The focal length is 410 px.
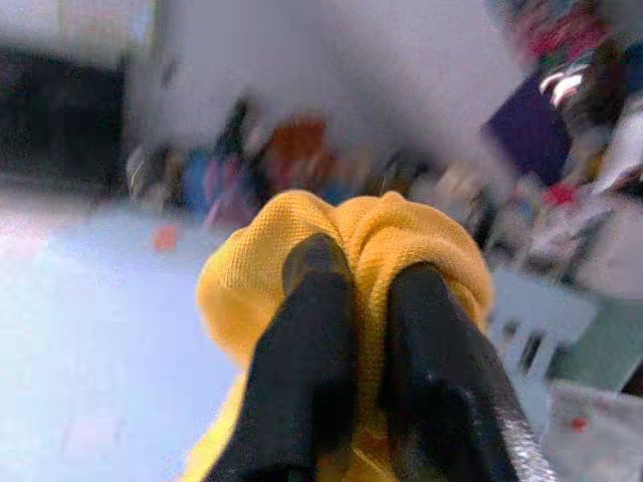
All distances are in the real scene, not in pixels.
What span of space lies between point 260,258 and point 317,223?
1.8 centimetres

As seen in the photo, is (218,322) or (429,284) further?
(218,322)

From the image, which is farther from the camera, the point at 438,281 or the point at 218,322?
the point at 218,322

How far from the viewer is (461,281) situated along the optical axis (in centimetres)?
8.3

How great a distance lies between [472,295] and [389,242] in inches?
0.82

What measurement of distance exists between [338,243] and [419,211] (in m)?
0.021

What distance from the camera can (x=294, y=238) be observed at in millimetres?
101

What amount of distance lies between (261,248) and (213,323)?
0.028m

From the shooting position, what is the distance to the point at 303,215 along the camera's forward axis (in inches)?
4.03

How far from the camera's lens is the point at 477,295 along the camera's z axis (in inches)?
3.36

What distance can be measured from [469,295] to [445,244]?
0.011m

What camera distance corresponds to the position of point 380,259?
0.257ft

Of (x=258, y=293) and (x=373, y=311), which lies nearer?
(x=373, y=311)

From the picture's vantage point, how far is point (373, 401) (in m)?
0.070

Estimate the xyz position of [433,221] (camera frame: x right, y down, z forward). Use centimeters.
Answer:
(2.8, -0.4, 9.8)

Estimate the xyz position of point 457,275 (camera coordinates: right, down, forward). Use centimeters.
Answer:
(2.8, 0.8, 8.2)

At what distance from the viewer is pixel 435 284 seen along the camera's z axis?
0.231 ft

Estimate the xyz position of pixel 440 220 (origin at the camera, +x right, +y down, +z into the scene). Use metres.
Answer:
(0.030, -0.004, 0.102)

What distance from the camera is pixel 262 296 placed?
0.105m

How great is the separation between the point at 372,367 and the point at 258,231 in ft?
0.161

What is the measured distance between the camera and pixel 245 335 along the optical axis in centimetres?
11.1
